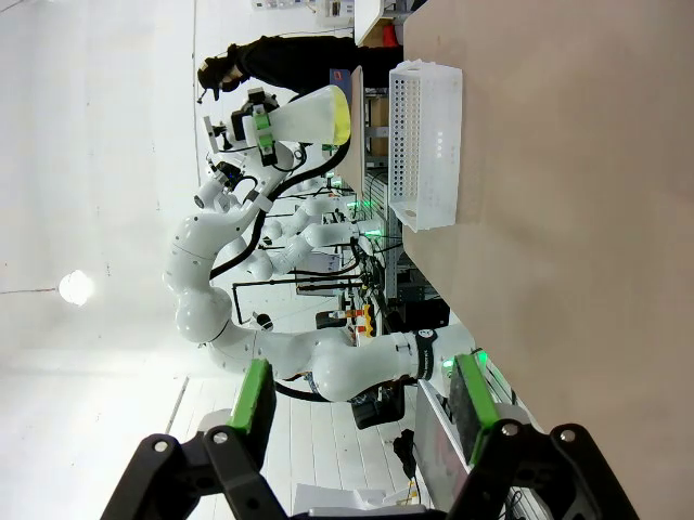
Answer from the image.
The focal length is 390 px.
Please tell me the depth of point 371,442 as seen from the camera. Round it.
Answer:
3.0 m
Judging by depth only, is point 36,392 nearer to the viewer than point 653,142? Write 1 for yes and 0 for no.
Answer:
0
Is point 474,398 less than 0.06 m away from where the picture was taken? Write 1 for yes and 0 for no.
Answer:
0
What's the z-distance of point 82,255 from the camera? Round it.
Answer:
3.9 m
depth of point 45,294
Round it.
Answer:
3.9 m
